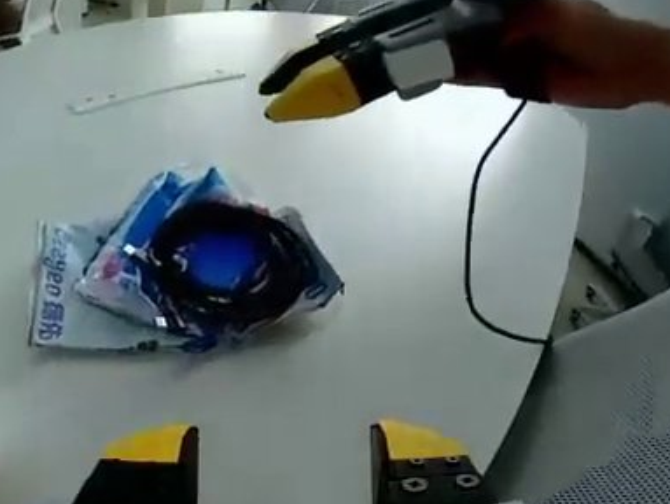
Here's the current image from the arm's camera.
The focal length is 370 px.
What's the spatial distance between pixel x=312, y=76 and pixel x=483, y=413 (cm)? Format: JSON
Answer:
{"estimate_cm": 24.1}
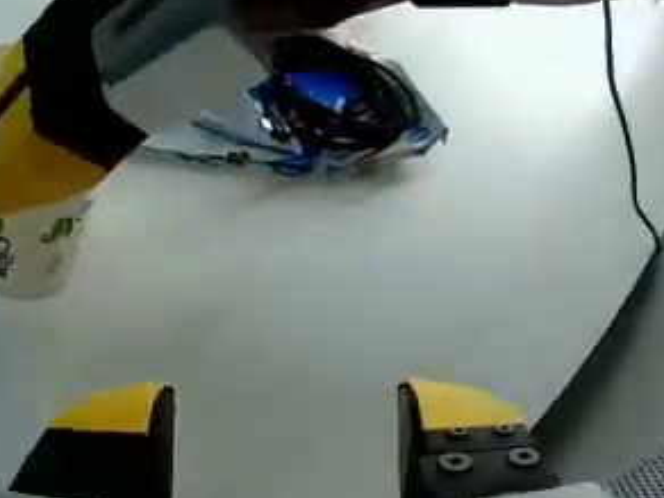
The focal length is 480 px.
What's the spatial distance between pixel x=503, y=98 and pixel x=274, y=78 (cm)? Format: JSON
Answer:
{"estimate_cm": 23.8}
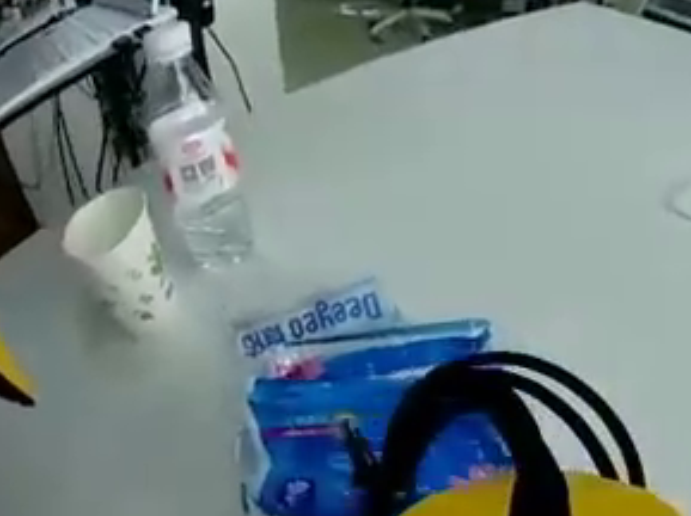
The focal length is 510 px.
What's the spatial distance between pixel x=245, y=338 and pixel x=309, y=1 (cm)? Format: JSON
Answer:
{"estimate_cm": 420.7}
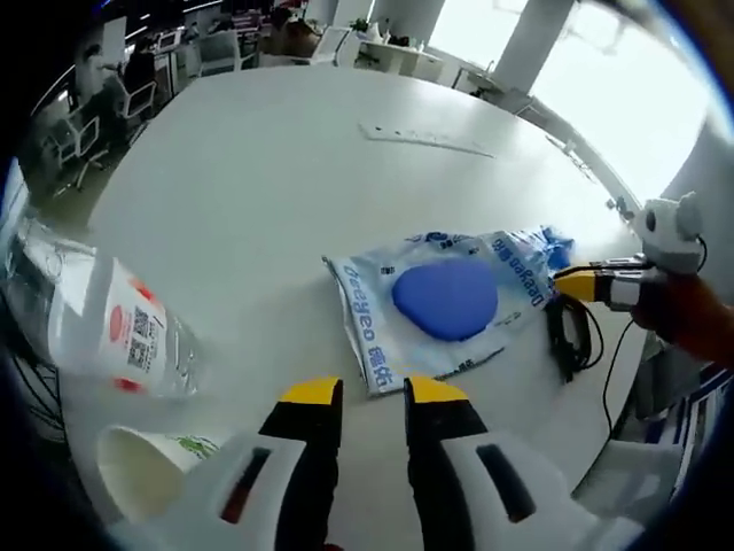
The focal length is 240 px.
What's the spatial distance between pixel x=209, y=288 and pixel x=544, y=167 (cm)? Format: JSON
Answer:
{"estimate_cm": 82.2}
